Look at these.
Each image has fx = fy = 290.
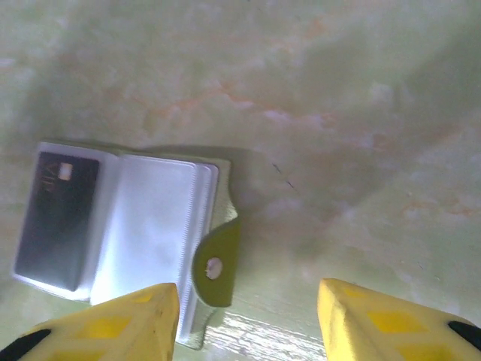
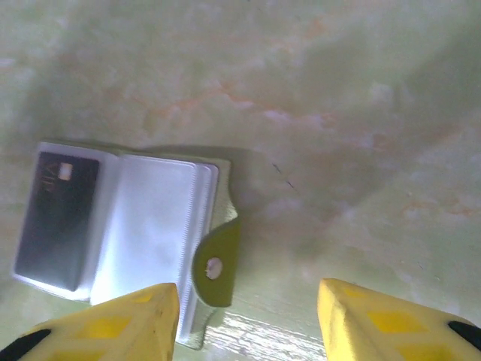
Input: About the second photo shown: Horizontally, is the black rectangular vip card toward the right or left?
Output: left
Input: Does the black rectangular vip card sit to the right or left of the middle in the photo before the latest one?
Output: left
